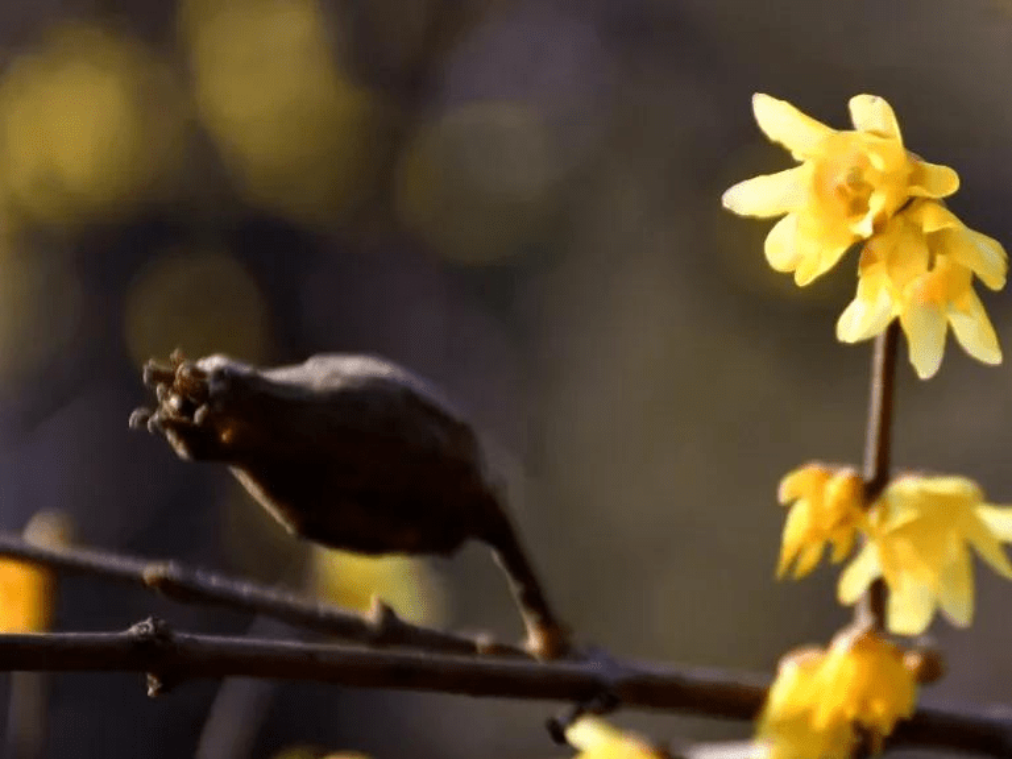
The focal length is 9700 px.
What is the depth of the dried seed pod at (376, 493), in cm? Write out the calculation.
Endpoints: (128, 419), (568, 638)
Physical size ≈ 4.6 cm
Size in the image = √((568 - 128)² + (638 - 419)²) = 491 px
Depth = focal length · physical size / size in the image = 9700 · 4.6 / 491 = 90.9 cm
